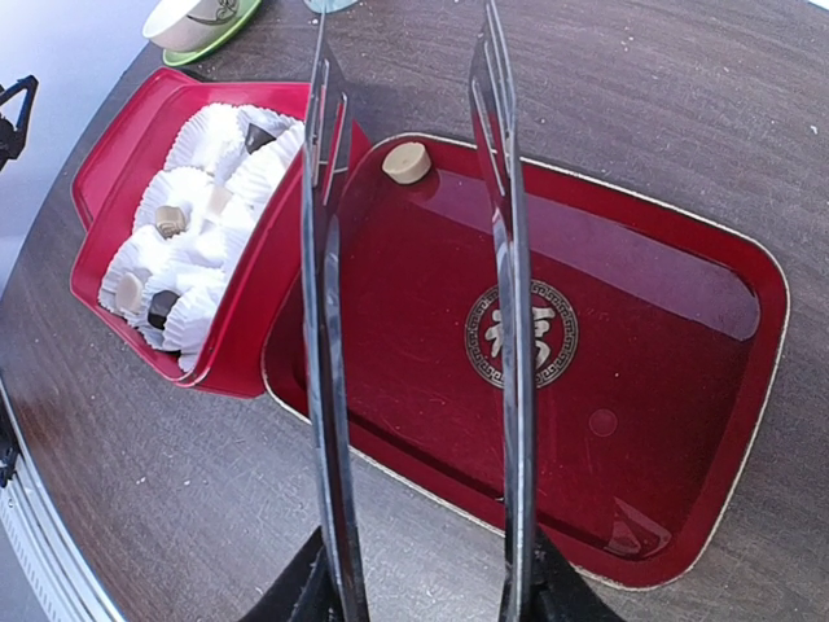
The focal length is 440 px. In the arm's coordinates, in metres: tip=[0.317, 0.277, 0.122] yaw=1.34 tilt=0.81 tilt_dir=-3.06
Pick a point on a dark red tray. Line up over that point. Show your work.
Dark red tray: pixel (663, 305)
Going straight down, the gripper lands at: (498, 499)
Error right in the image ≈ 0.087 m
Error up in the image ≈ 0.083 m
Image right, in the arm's axes = (cos(yaw), sin(yaw)) = (cos(1.34), sin(1.34)) = (0.229, 0.973)
Image up, in the arm's axes = (-sin(yaw), cos(yaw)) = (-0.973, 0.229)
Move = error right × image right + error up × image up = 0.087 × (0.229, 0.973) + 0.083 × (-0.973, 0.229) = (-0.061, 0.104) m
Goal = tip + move = (0.317, 0.277) + (-0.061, 0.104) = (0.256, 0.381) m
Length of the move = √((-0.061)² + 0.104²) = 0.121 m
Lined up before the move (within 0.02 m)? 0.121 ≥ 0.02, so no
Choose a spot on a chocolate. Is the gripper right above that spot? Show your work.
Chocolate: pixel (162, 303)
Going straight down, the gripper lands at: (498, 499)
Error right in the image ≈ -0.205 m
Error up in the image ≈ 0.111 m
Image right, in the arm's axes = (cos(yaw), sin(yaw)) = (cos(1.34), sin(1.34)) = (0.229, 0.973)
Image up, in the arm's axes = (-sin(yaw), cos(yaw)) = (-0.973, 0.229)
Move = error right × image right + error up × image up = -0.205 × (0.229, 0.973) + 0.111 × (-0.973, 0.229) = (-0.155, -0.174) m
Goal = tip + move = (0.317, 0.277) + (-0.155, -0.174) = (0.162, 0.103) m
Length of the move = √((-0.155)² + (-0.174)²) = 0.233 m
Lined up (within 0.02 m)? 0.233 ≥ 0.02, so no
